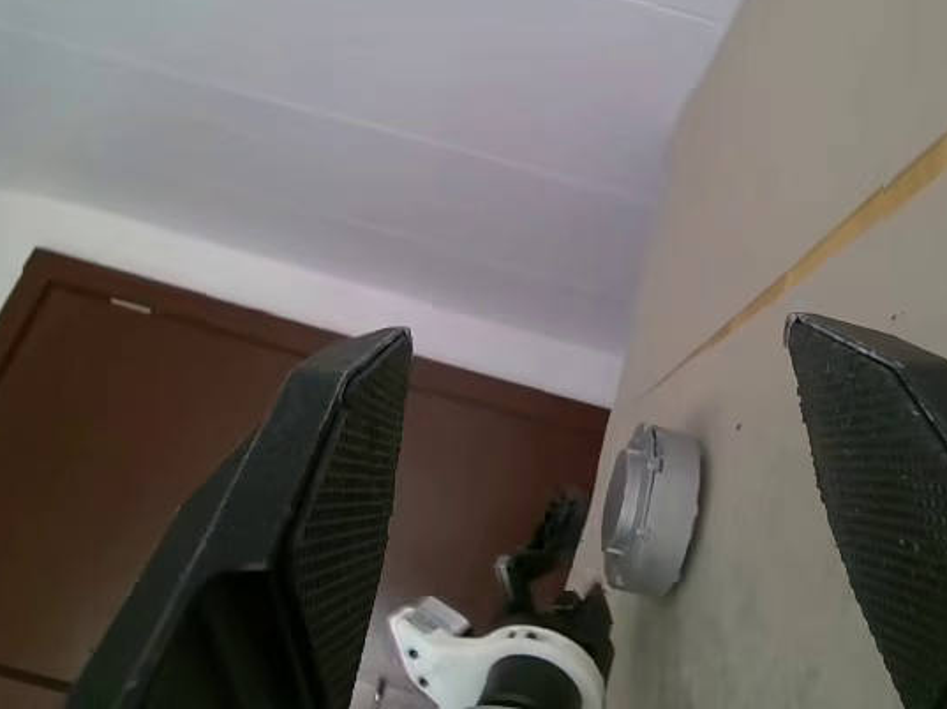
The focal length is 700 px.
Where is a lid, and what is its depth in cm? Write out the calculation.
Pixel: (655, 508)
Opposite edges: (634, 593), (667, 429)
Apparent size = √((667 - 634)² + (593 - 429)²) = 167 px
Physical size ≈ 8.1 cm
Distance from the camera = focal length · physical size / apparent size = 700 · 8.1 / 167 = 34.0 cm
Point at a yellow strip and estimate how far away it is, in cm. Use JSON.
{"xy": [933, 154], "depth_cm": 20.2}
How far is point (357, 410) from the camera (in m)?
0.075
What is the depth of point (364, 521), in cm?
7.7
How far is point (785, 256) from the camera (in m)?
0.311
